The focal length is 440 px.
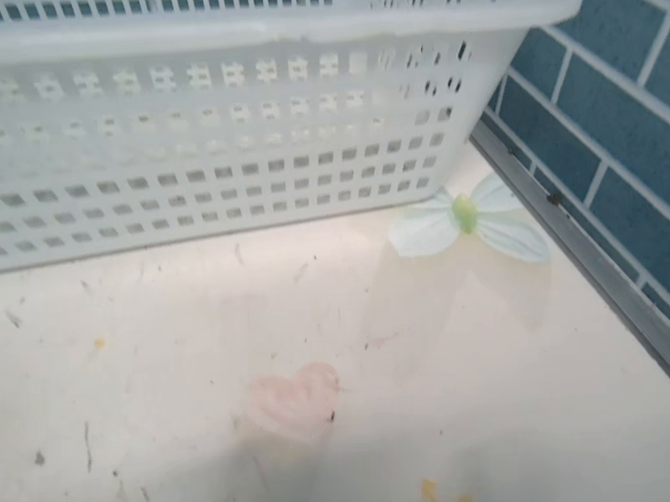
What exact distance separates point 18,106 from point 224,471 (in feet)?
0.404

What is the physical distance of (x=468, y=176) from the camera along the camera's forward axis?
26.7cm

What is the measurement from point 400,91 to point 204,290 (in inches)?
4.67

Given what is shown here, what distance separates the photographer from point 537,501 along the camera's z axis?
142 mm

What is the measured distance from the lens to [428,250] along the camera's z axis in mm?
225

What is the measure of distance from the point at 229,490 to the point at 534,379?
127 mm

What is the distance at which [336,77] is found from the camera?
159 millimetres

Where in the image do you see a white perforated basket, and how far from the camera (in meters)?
[87, 165], 0.168 meters

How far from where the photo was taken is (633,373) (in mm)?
175

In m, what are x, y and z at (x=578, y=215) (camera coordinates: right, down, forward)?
(0.180, -0.024, 0.310)

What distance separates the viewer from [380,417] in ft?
0.540

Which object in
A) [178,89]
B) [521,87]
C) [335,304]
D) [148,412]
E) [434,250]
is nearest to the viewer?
[178,89]

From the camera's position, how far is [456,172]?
0.270m

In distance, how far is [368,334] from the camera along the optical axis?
7.52 inches

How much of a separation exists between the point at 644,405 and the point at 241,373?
0.548 feet

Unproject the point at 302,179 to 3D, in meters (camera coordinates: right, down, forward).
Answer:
(-0.013, -0.029, 0.204)

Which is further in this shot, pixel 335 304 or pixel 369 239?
pixel 369 239

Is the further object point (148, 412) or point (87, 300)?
point (87, 300)
